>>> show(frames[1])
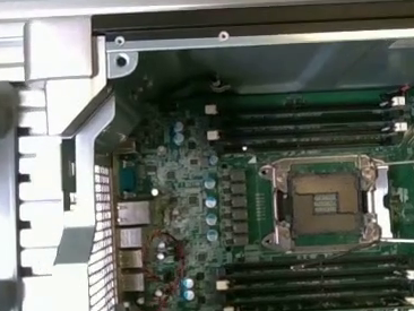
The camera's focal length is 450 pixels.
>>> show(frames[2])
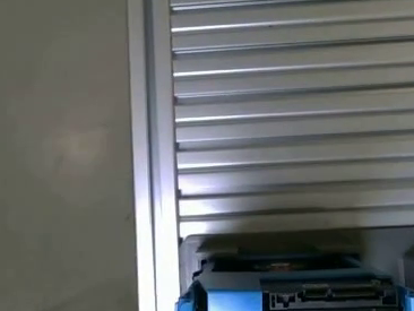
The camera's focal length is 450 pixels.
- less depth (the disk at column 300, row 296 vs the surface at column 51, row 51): the disk at column 300, row 296
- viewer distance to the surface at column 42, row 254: 122 centimetres
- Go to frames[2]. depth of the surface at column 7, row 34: 131 centimetres
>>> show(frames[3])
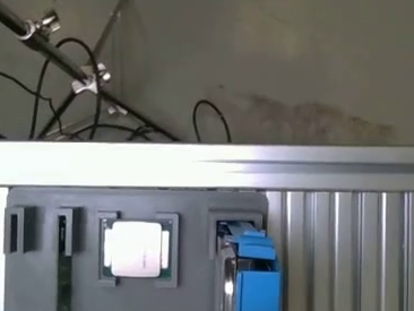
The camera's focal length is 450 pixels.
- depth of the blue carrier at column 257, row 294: 20 centimetres
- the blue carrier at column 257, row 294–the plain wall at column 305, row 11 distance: 115 centimetres
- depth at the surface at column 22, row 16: 121 centimetres
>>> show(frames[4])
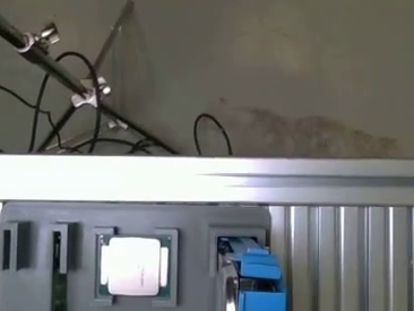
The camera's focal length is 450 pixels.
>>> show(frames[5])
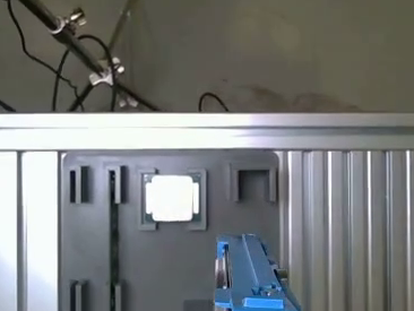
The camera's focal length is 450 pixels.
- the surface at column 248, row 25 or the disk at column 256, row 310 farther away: the surface at column 248, row 25
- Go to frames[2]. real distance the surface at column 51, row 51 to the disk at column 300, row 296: 124 centimetres
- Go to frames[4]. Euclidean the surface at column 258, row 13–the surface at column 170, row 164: 98 centimetres
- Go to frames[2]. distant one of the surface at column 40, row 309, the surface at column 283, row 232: the surface at column 40, row 309
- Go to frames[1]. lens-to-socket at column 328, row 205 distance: 36 centimetres
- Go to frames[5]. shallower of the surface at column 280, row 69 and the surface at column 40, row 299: the surface at column 40, row 299
